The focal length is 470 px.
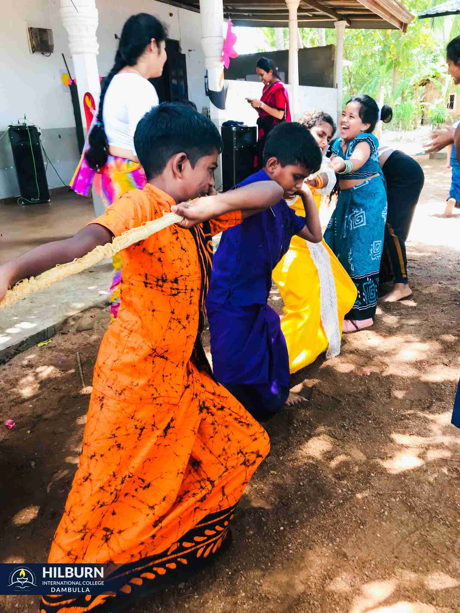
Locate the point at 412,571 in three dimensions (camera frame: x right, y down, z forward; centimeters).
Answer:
(64, 93, 167)

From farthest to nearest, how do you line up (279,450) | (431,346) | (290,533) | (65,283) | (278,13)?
1. (278,13)
2. (65,283)
3. (431,346)
4. (279,450)
5. (290,533)

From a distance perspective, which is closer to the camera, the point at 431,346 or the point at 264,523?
the point at 264,523

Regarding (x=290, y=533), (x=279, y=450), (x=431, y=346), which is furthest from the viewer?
(x=431, y=346)

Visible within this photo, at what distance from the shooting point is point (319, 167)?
82.7 inches

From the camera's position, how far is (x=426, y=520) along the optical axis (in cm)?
188

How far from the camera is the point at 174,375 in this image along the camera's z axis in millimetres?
1403

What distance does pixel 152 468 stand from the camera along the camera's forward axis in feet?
4.61

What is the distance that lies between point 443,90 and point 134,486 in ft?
69.8

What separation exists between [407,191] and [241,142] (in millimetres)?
3676

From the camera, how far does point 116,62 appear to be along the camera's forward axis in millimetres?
2754

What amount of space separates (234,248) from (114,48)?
8002mm

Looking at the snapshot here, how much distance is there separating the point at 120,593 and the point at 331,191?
2.93 metres

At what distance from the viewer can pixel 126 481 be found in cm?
136

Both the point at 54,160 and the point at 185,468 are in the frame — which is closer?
the point at 185,468

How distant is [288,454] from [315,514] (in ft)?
1.26

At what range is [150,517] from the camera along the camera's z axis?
1.38 metres

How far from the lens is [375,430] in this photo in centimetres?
244

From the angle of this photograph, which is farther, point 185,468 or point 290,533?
point 290,533

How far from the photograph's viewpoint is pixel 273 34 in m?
24.1

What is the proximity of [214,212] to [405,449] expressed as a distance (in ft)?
5.38

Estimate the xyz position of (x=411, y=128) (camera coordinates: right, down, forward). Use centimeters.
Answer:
(772, -757, 2014)

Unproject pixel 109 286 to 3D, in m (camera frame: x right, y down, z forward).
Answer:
(-1.09, -0.18, 4.30)
